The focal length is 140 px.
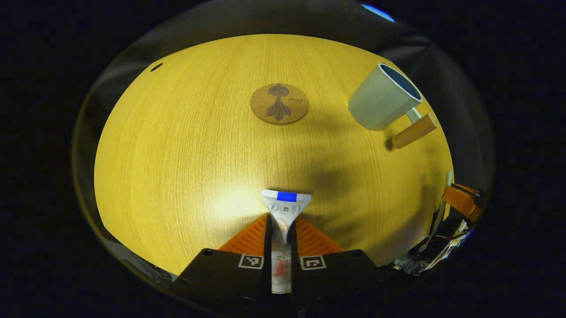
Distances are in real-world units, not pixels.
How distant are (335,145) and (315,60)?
24.3cm

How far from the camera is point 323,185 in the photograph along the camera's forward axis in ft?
0.53

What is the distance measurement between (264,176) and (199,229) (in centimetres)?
11.4

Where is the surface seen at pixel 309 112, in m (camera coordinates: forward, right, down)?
(0.187, 0.038, -0.083)

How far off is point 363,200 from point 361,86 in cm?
17.6

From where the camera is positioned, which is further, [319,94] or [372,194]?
[319,94]

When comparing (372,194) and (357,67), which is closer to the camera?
(372,194)

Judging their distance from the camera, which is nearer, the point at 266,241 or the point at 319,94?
the point at 266,241

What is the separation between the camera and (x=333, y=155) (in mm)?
173

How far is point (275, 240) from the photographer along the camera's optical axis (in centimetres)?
12.0

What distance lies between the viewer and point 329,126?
0.18 metres

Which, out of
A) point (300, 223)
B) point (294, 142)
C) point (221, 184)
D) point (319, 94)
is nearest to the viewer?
point (300, 223)

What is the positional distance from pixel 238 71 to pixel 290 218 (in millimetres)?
280

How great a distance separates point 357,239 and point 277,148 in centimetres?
17.7

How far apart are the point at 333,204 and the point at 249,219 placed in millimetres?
100

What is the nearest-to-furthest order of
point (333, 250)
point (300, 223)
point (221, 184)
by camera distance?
point (333, 250), point (300, 223), point (221, 184)

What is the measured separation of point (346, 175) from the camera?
0.17 meters

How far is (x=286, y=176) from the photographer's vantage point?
16.2 cm

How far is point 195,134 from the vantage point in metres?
0.16

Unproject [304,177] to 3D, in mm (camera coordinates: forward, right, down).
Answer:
(163, 25, 19)

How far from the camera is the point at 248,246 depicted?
8.4cm

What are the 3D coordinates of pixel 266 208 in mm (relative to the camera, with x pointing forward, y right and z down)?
(151, -19, 58)

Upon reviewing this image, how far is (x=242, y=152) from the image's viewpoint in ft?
0.54
